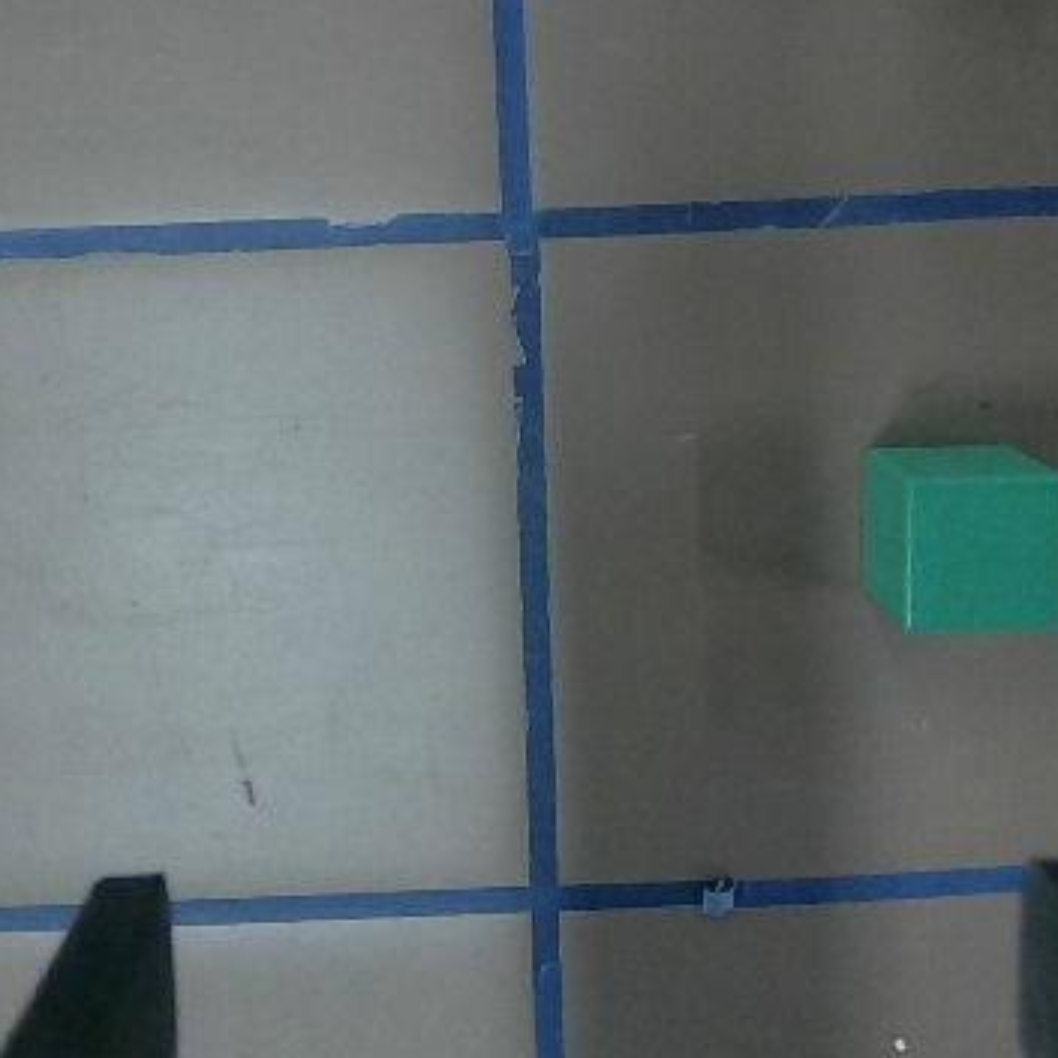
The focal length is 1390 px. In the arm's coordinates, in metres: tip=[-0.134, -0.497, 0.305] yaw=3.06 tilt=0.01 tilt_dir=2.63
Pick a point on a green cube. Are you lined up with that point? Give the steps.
Green cube: at (966, 527)
Spot straight below the gripper: (515, 462)
Offset right in the picture ≈ 0.136 m
Offset up in the picture ≈ -0.015 m
Picture right, in the arm's axes = (cos(yaw), sin(yaw)) = (cos(3.06), sin(3.06)) = (-0.997, 0.082)
Picture up, in the arm's axes = (-sin(yaw), cos(yaw)) = (-0.082, -0.997)
Move = offset right × picture right + offset up × picture up = 0.136 × (-0.997, 0.082) + (-0.015) × (-0.082, -0.997) = (-0.134, 0.026) m
New position = tip + move = (-0.134, -0.497) + (-0.134, 0.026) = (-0.268, -0.471) m
Distance to move = √((-0.134)² + 0.026²) = 0.136 m
Lined up (within 0.02 m)? 0.136 ≥ 0.02, so no
